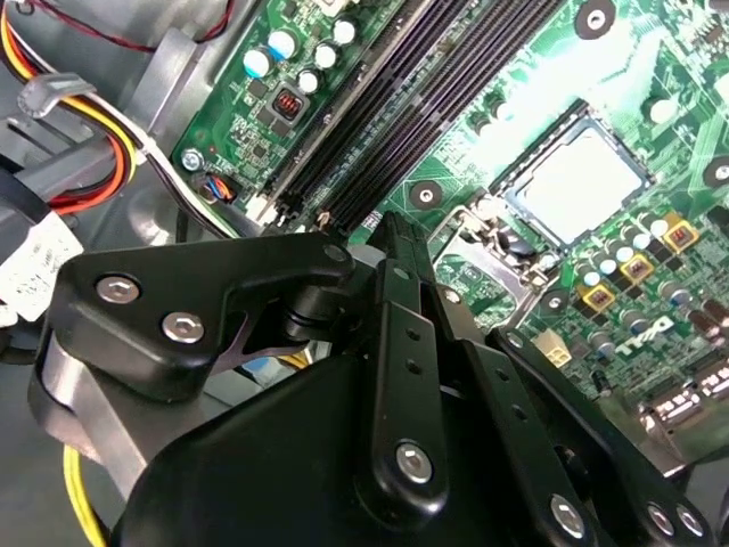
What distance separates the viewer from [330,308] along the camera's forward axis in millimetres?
111

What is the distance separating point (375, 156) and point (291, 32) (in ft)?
0.154

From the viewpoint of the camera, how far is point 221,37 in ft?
0.490

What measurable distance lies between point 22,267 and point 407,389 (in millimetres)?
87

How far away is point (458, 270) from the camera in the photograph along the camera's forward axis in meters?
0.186

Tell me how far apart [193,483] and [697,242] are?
0.653 ft

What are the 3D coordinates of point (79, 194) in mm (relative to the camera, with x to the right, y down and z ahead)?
(-86, -23, 136)

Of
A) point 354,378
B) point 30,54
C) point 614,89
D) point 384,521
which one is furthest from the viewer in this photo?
point 614,89

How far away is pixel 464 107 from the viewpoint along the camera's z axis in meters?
0.147

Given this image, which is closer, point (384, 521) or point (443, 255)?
point (384, 521)

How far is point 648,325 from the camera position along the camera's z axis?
0.188 meters

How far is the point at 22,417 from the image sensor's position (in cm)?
17.5

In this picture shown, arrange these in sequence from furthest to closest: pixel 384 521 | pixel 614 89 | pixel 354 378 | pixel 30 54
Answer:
pixel 614 89 > pixel 30 54 > pixel 354 378 > pixel 384 521

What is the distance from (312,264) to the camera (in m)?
0.106

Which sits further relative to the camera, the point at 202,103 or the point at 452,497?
the point at 202,103

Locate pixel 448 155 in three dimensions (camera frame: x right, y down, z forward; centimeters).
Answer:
(3.0, -4.1, 16.1)

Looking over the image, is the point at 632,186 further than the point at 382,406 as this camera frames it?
Yes

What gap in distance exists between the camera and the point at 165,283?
7.9 centimetres

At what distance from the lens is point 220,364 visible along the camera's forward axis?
9.4cm

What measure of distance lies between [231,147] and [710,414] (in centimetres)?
24.4

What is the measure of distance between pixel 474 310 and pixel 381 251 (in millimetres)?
76

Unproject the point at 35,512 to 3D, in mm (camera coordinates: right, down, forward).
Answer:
(-119, 87, 162)

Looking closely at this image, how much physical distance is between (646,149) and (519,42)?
0.062 metres
